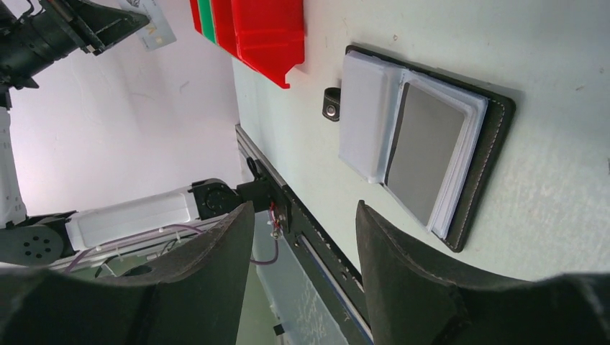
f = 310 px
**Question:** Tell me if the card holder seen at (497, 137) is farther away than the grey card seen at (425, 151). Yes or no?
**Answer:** no

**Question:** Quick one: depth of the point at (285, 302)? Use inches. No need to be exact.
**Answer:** approx. 30 inches

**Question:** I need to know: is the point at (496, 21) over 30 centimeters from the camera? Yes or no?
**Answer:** no

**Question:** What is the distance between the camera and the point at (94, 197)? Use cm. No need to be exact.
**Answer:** approx. 77 centimeters

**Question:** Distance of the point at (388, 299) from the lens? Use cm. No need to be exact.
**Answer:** approx. 9 centimeters

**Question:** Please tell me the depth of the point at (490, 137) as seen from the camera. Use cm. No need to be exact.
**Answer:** approx. 16 centimeters

